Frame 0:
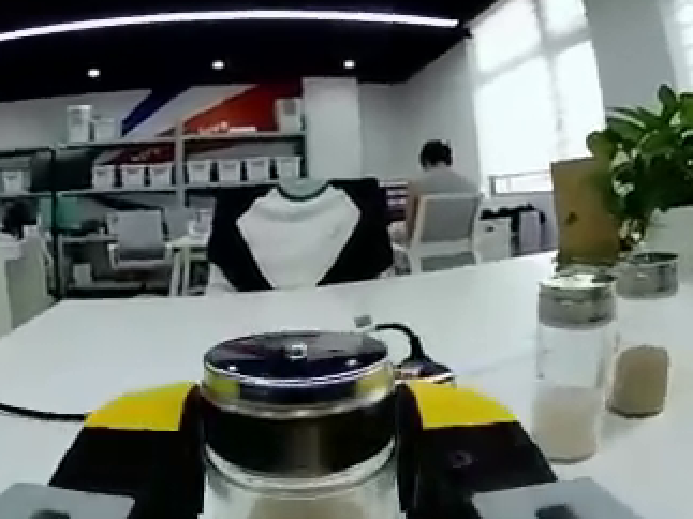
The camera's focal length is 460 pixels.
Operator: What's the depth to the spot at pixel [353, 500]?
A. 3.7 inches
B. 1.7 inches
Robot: A
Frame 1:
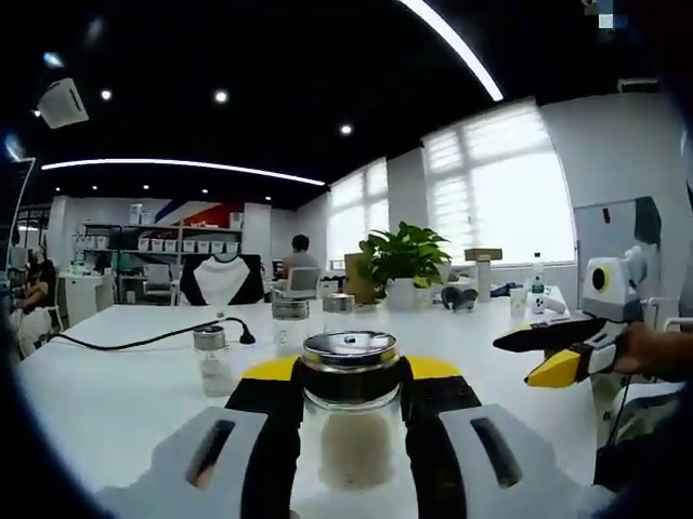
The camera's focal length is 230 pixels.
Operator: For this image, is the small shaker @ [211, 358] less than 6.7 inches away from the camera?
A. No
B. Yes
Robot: A
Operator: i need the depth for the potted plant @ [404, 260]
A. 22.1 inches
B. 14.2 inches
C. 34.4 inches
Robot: C
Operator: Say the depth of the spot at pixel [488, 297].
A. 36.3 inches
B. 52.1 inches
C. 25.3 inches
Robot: A
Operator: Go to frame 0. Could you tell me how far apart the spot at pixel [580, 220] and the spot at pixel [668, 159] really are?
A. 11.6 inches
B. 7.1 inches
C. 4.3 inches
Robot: A
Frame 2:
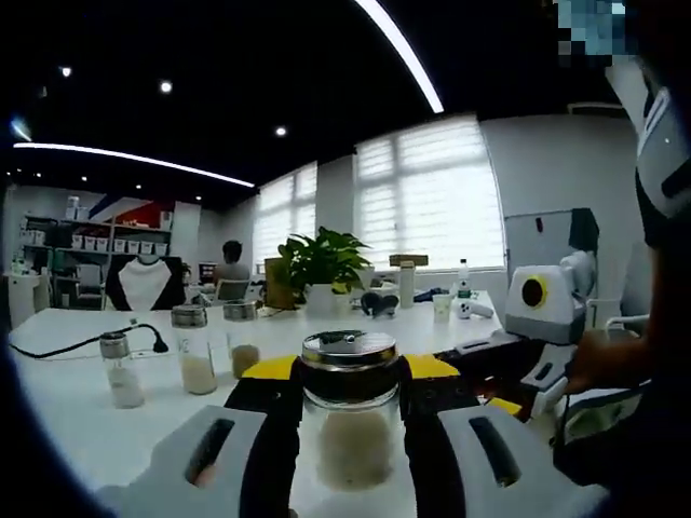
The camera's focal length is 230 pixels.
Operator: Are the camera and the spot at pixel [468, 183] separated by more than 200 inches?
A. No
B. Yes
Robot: A
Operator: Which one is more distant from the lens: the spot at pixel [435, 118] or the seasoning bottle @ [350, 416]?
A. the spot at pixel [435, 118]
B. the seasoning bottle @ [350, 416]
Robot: A
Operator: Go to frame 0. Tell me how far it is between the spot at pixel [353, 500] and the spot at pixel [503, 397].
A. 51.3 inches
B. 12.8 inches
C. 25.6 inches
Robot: B
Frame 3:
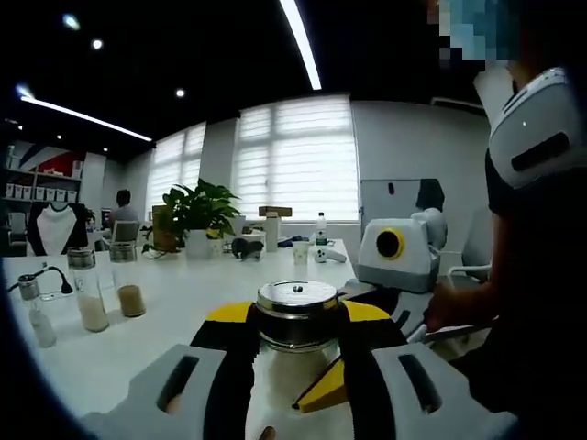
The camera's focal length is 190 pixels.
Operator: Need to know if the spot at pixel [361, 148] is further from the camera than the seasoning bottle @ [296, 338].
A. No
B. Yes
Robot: B
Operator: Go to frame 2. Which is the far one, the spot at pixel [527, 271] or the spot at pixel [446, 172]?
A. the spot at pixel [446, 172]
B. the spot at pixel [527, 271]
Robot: A
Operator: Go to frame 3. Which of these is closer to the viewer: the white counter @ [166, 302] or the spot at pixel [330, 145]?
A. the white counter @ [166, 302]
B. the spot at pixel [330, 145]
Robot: A
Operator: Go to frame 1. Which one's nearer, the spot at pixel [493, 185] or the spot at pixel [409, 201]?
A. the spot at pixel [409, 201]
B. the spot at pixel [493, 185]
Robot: B
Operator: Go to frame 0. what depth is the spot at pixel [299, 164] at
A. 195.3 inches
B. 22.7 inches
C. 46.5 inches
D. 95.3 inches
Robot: A
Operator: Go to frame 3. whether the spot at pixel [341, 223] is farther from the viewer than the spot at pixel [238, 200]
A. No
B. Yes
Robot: A
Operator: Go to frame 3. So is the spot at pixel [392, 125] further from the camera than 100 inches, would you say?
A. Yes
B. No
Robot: B
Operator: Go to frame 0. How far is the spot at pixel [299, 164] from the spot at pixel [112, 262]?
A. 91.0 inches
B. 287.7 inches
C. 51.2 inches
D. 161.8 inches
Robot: A
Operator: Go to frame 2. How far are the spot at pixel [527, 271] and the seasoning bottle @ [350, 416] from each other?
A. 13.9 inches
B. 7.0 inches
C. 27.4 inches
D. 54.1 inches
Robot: B
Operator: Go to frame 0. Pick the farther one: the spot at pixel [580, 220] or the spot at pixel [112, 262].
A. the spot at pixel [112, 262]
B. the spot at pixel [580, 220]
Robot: A
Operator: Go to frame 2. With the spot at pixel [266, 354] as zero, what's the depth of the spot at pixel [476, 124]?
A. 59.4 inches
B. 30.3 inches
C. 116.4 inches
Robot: A
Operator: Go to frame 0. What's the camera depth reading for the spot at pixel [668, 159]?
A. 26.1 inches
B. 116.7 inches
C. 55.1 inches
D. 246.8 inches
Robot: A
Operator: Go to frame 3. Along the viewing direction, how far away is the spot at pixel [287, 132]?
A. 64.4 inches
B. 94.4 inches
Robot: B
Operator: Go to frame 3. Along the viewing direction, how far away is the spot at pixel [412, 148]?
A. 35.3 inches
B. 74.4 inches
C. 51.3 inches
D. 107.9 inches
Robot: B
